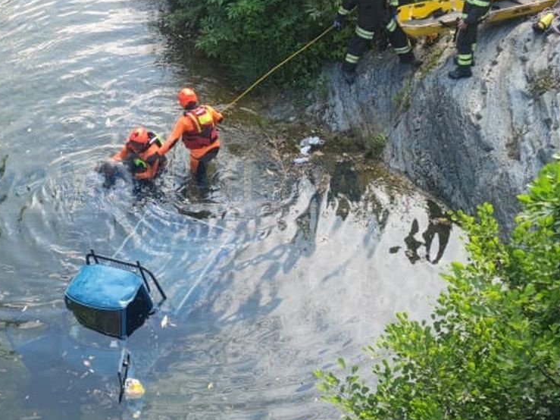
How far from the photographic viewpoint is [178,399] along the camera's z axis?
8.56 metres

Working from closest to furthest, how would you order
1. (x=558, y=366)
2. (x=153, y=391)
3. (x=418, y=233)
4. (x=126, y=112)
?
(x=558, y=366) → (x=153, y=391) → (x=418, y=233) → (x=126, y=112)

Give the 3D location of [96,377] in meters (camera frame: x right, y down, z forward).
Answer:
(-2.08, 1.90, 8.70)

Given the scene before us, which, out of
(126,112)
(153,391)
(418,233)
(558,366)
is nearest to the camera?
(558,366)

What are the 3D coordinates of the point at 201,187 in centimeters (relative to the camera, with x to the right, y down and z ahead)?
(-115, -33, 1121)

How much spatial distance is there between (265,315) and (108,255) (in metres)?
2.35

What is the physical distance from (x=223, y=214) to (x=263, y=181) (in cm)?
92

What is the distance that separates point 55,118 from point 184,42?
3.25 m

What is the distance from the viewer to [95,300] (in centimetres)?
857

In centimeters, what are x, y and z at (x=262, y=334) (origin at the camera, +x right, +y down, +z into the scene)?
(-22, 148, 925)

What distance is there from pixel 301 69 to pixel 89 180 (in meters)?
4.18

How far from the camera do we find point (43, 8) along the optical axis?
15471mm

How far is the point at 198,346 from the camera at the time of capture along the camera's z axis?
9.11 meters

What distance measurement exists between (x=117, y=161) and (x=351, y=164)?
3.51 metres

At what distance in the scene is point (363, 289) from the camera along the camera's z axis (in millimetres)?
9771

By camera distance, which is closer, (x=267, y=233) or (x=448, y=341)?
(x=448, y=341)

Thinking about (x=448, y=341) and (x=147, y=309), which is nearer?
(x=448, y=341)

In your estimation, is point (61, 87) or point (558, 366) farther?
point (61, 87)

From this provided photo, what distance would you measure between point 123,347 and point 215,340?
108 cm

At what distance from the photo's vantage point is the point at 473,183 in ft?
34.3

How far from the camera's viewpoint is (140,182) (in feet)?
36.5

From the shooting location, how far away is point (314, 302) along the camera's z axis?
9.61m

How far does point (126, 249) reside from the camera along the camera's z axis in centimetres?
1029
